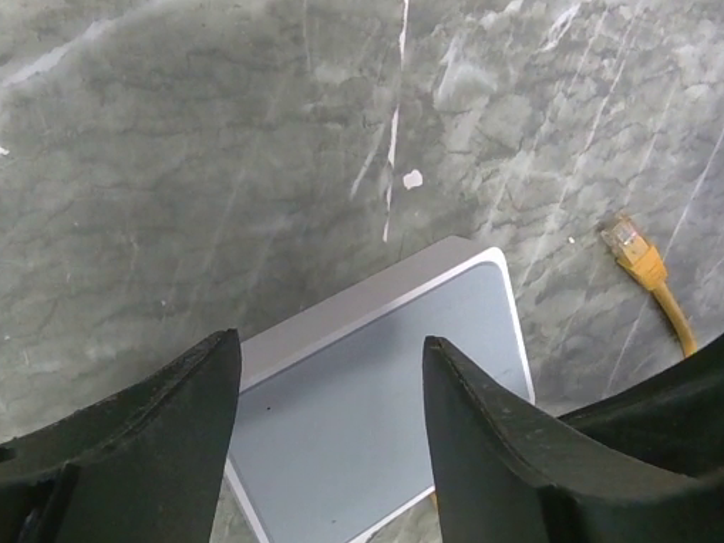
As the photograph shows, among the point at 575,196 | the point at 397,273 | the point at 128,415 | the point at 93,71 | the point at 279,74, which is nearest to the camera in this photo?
the point at 128,415

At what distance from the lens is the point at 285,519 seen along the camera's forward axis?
175 millimetres

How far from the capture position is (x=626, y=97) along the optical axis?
0.235m

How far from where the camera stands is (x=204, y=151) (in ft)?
0.531

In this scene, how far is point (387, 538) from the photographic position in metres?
0.230

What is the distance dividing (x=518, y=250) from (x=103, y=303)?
143 mm

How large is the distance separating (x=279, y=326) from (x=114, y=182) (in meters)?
0.062

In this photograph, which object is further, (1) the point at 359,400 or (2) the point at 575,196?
(2) the point at 575,196

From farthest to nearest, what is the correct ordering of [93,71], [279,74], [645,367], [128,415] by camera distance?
[645,367] → [279,74] → [93,71] → [128,415]

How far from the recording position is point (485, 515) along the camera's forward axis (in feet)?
0.276

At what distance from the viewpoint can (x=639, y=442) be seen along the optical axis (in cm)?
20.6

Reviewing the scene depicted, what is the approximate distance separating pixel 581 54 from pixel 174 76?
0.143 meters

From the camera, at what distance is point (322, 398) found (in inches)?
6.74

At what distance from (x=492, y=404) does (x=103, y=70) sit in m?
0.118

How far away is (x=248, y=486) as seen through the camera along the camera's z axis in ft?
0.546

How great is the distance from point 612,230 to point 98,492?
215 mm

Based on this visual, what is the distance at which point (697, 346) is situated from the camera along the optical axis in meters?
0.293

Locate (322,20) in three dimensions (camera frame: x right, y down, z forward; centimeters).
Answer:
(-1.1, -6.9, 16.9)

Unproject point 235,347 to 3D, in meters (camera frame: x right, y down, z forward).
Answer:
(-0.031, 0.019, 0.151)

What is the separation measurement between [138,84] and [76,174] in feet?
0.088

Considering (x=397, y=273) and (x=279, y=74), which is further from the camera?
(x=397, y=273)

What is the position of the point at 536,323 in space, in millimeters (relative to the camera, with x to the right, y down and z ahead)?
(68, 20, 241)

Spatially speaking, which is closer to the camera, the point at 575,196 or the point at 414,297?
the point at 414,297
